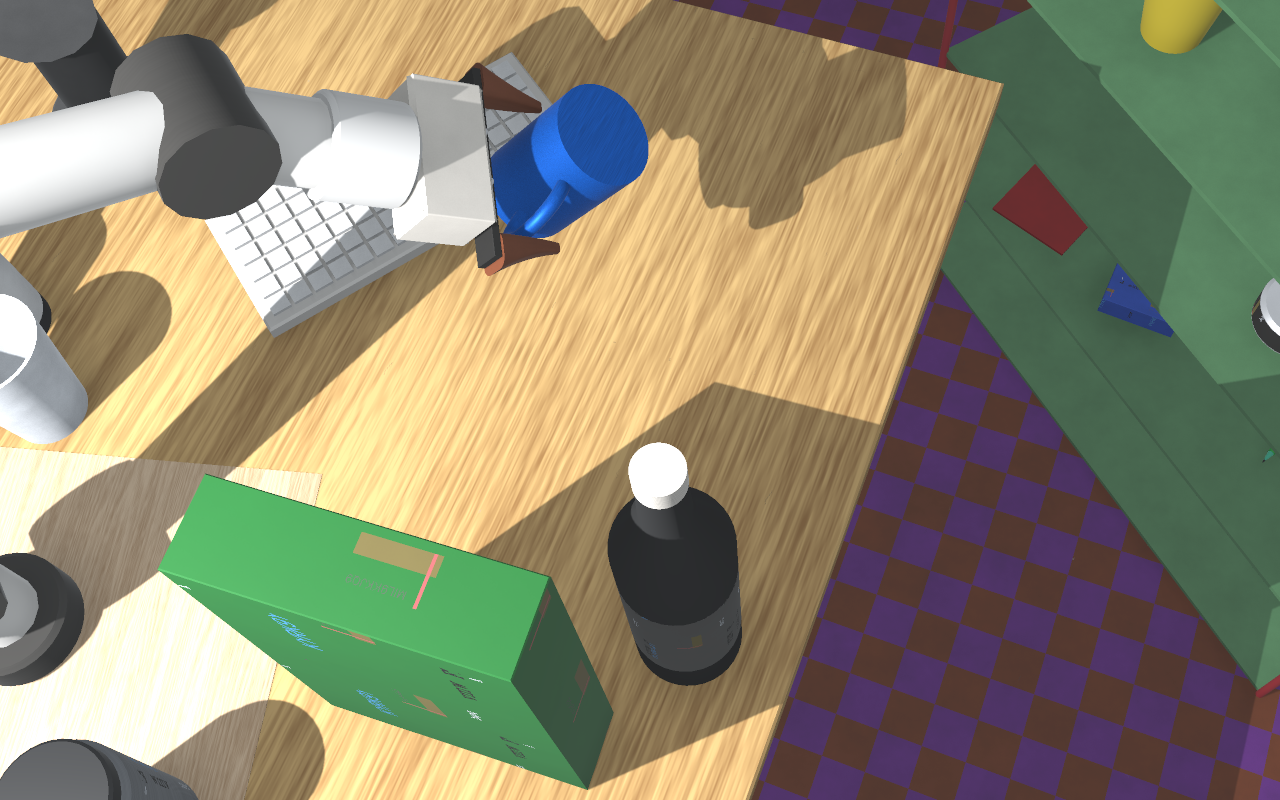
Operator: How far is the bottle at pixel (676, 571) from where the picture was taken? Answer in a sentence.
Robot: The range from the camera to the bottle at pixel (676, 571) is 74.5 cm.
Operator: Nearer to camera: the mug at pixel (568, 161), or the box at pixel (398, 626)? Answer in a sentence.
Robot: Of the mug at pixel (568, 161) and the box at pixel (398, 626), the camera is closer to the box.
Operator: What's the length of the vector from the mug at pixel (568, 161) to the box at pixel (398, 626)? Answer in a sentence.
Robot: Between the mug at pixel (568, 161) and the box at pixel (398, 626), the distance is 33.8 cm.
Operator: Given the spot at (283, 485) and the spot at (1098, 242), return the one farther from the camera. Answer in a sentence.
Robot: Between the spot at (283, 485) and the spot at (1098, 242), the more distant from the lens is the spot at (1098, 242).
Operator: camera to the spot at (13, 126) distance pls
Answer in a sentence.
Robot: Seen from the camera, the spot at (13, 126) lies at a depth of 68.6 cm.
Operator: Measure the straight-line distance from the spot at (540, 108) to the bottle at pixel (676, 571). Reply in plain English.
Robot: Straight-line distance, the spot at (540, 108) to the bottle at pixel (676, 571): 34.4 cm.
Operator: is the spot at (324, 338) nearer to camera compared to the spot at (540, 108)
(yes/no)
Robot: No.
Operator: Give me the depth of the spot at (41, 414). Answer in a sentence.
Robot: Along the camera's viewing axis, the spot at (41, 414) is 101.4 cm out.
